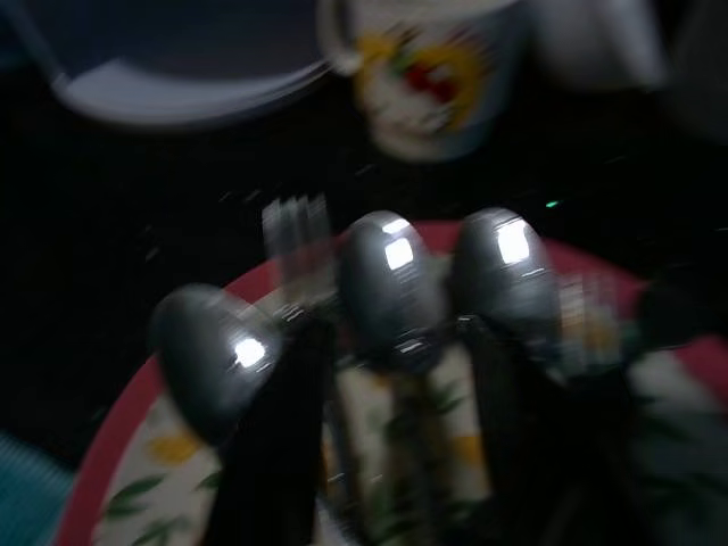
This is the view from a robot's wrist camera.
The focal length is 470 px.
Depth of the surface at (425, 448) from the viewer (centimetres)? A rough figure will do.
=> Approximately 15 centimetres.
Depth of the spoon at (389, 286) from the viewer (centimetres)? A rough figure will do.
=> Approximately 14 centimetres.
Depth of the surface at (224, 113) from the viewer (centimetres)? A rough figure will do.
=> Approximately 29 centimetres.
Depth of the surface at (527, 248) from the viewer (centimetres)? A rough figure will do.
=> Approximately 16 centimetres.
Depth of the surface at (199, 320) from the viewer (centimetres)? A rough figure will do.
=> Approximately 14 centimetres.
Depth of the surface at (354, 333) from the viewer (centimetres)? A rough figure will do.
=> Approximately 15 centimetres.
